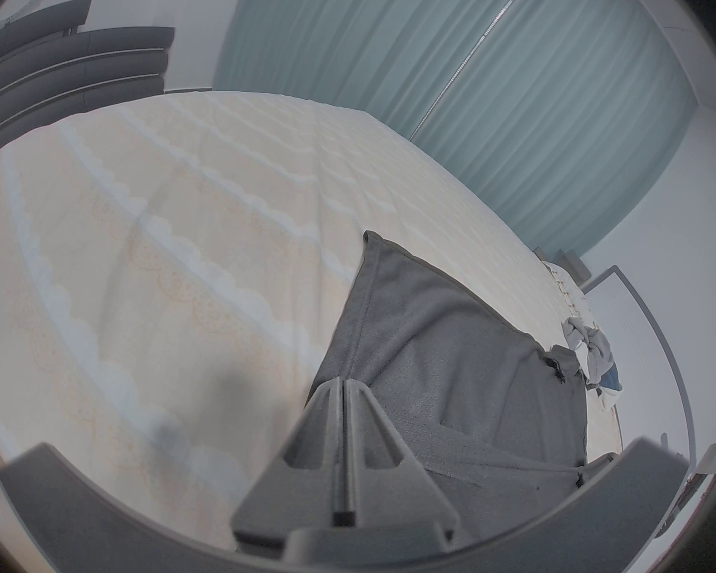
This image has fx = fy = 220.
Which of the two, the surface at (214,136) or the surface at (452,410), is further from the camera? The surface at (214,136).
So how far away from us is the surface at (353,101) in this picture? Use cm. 111.7cm.
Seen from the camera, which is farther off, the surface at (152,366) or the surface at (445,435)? The surface at (445,435).
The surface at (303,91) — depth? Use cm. 113.1cm.
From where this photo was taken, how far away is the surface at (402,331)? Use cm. 15.5cm.
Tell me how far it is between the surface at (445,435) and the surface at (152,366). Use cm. 17.4cm.
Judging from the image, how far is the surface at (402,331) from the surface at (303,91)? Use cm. 174.0cm.
